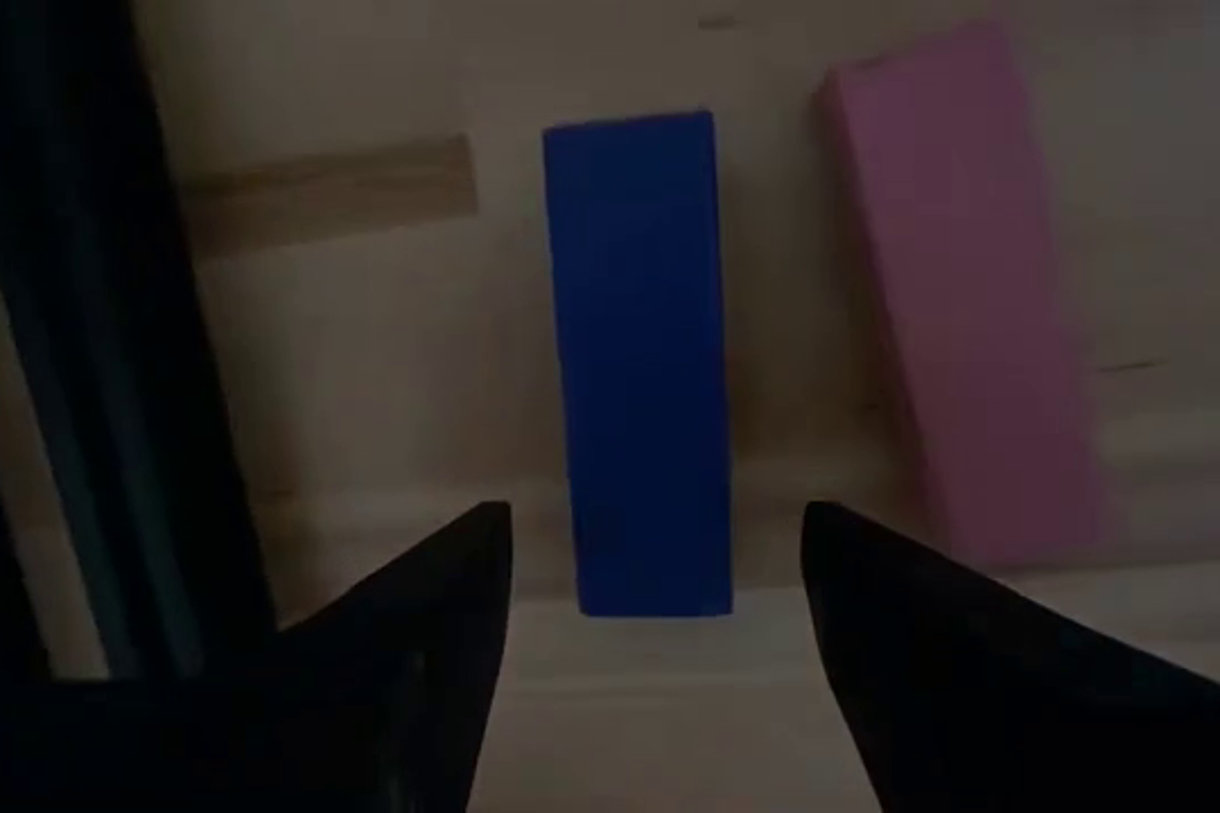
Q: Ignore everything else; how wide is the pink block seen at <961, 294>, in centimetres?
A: I'd say 2.4 cm.
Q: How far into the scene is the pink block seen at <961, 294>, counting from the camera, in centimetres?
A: That's 10.7 cm.
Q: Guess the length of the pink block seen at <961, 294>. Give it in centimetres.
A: around 7.9 cm
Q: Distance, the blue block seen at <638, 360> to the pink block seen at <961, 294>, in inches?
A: Somewhere around 1.9 in.
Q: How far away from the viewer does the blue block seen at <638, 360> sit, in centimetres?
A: It's roughly 11.2 cm from the lens.
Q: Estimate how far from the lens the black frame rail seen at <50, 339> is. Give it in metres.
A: 0.130 m from the camera.
